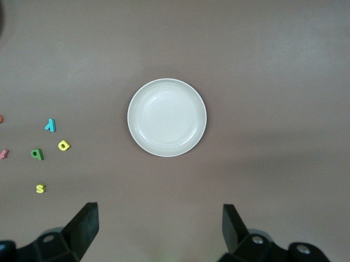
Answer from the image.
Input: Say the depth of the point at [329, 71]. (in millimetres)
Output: 532mm
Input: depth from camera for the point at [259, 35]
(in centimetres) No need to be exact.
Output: 52cm
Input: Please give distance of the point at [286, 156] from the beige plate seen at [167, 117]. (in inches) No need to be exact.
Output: 13in
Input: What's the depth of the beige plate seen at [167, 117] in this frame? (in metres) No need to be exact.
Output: 0.55m
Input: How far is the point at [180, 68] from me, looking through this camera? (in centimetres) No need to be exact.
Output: 53cm
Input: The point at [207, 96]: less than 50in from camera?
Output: Yes
